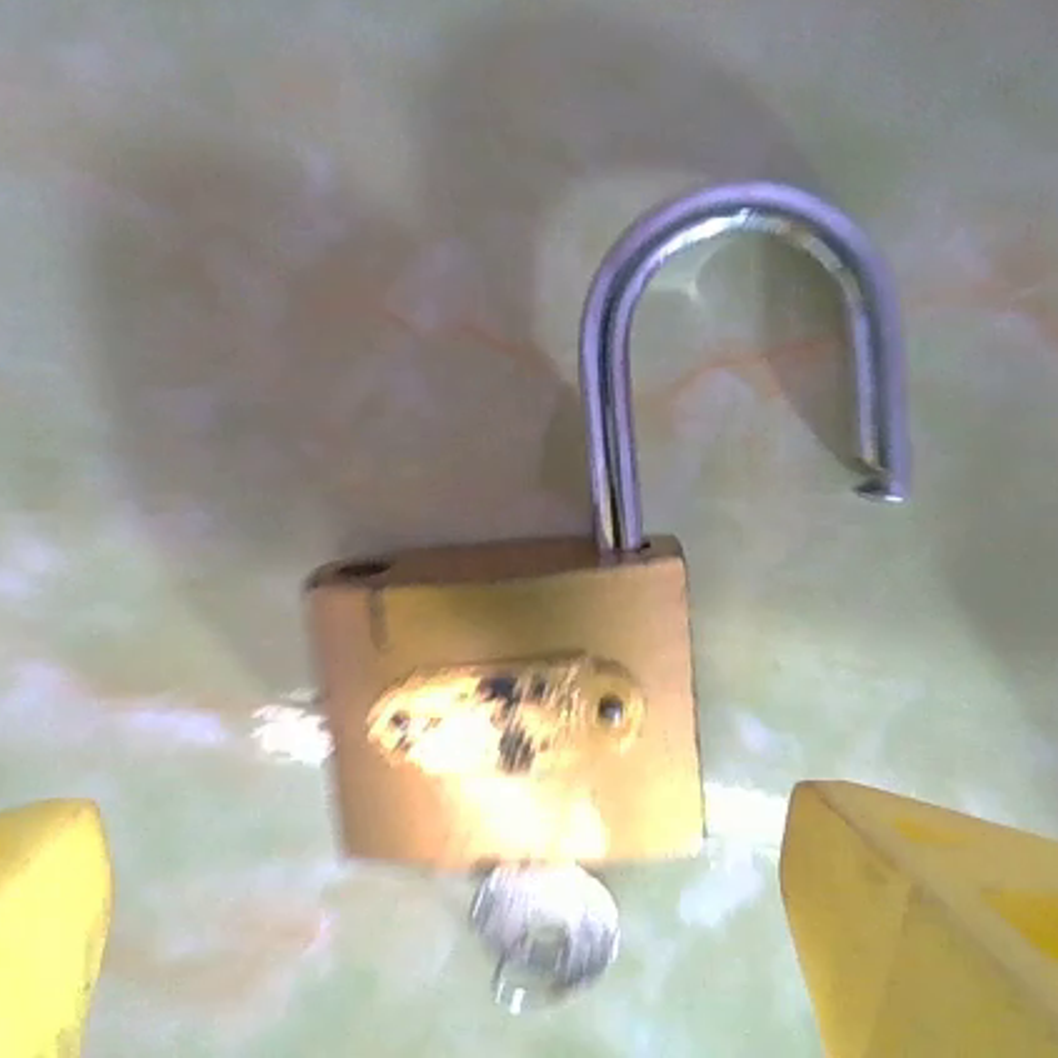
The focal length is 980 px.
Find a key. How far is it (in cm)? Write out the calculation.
Position in the image: (544, 934)
Endpoints: (487, 947), (616, 905)
Size in pixels = sqrt((616 - 487)**2 + (947 - 905)**2) = 136 px
Actual size ~ 2.0 cm
Distance from the camera = focal length * actual size / size in pixels = 980 * 2.0 / 136 = 14.4 cm
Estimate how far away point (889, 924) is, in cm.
7.4
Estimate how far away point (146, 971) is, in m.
0.156
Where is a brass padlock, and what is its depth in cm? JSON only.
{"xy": [508, 704], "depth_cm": 11.7}
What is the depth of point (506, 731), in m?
0.118
